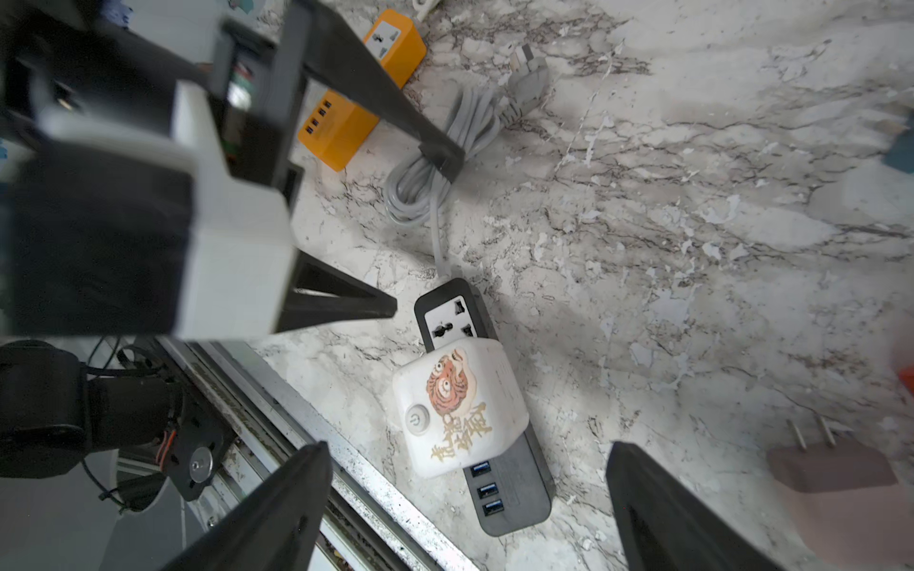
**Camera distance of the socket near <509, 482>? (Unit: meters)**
The camera is 0.204 metres from the socket near <509, 482>.

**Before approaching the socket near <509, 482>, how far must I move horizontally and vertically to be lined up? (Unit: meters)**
Move 0.031 metres right and 0.109 metres down to align with the socket near <509, 482>.

